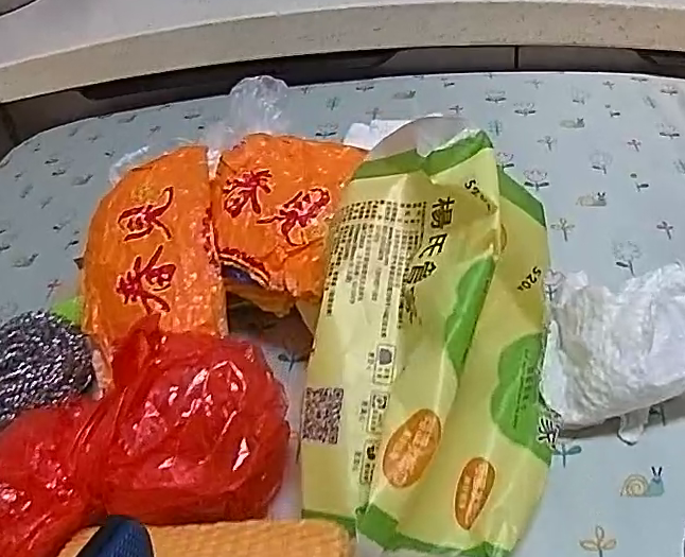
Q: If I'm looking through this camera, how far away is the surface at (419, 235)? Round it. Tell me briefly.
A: 23cm from the camera.
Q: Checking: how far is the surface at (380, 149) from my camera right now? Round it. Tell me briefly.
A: Close to 27cm.
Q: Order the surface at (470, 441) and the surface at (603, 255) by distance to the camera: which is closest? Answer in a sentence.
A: It looks like the surface at (470, 441) is nearer.
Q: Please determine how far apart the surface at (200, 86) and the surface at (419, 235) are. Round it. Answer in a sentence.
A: That's roughly 40cm.
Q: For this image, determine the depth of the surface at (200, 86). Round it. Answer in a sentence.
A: I'd say 57cm.
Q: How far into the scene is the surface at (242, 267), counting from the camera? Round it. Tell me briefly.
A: 30cm, roughly.
